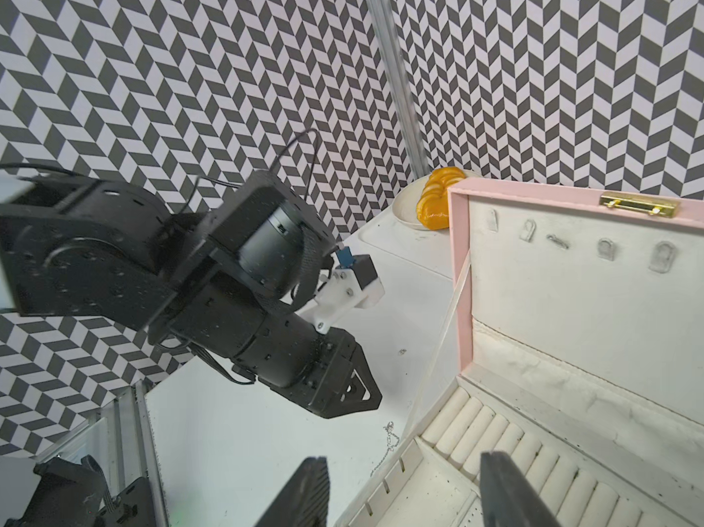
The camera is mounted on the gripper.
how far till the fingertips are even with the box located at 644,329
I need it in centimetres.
10.1

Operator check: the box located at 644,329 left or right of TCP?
right

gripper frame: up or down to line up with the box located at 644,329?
down

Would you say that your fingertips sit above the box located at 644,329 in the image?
no

